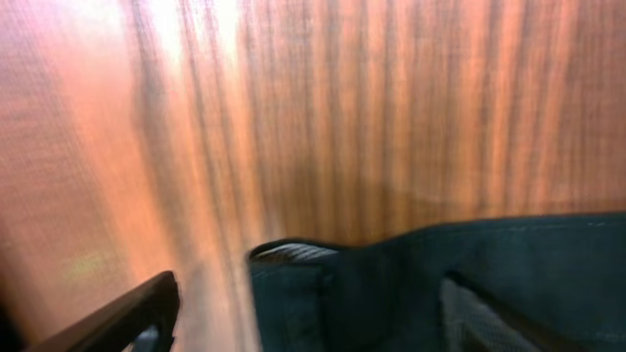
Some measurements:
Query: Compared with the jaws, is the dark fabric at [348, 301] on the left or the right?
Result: Right, I think.
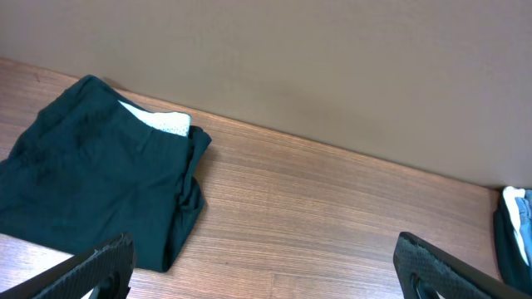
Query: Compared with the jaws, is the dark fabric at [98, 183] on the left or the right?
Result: Left, I think.
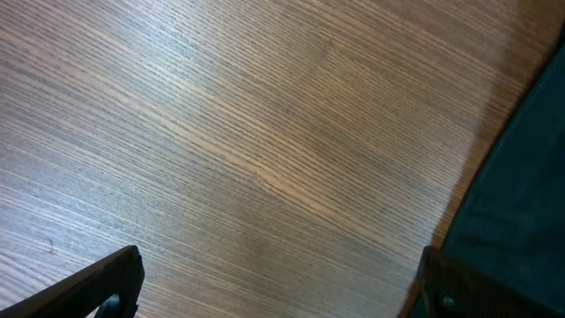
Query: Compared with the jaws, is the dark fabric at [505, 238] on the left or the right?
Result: Right, I think.
